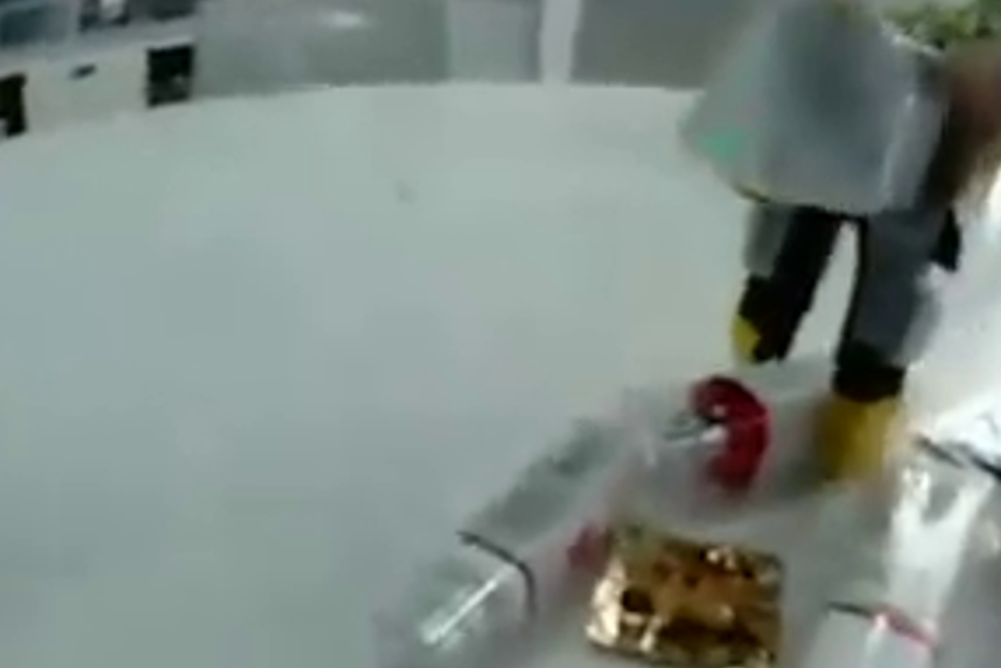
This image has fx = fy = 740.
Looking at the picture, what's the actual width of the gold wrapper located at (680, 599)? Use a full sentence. The real width of the gold wrapper located at (680, 599) is roughly 65 mm.
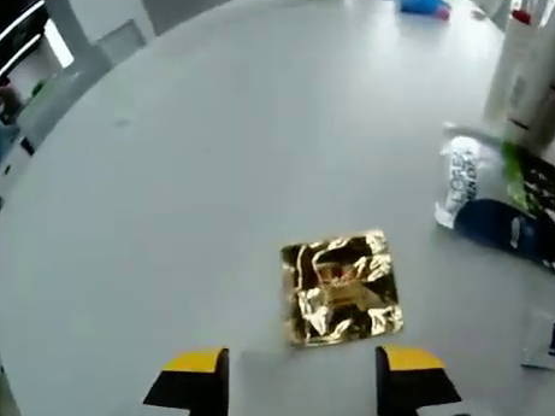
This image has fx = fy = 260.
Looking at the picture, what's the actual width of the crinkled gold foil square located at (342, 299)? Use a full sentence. The real width of the crinkled gold foil square located at (342, 299) is roughly 63 mm.
